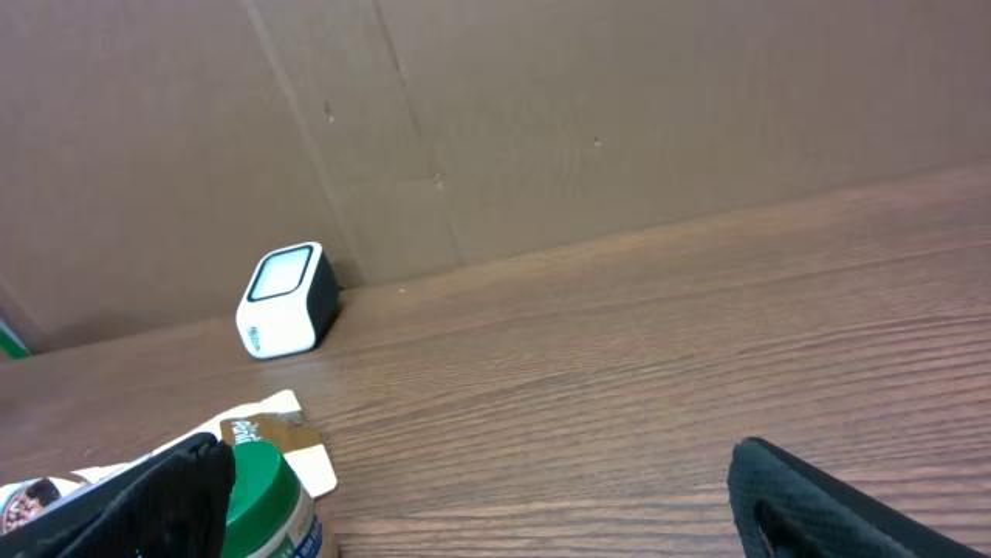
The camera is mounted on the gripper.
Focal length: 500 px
The true width of the white barcode scanner is 123 millimetres.
As the crow flies, the white barcode scanner seen at [287, 309] to the green-lidded jar seen at [273, 524] is 327 millimetres.
The nearer to the camera, of the green-lidded jar and the white barcode scanner, is the green-lidded jar.
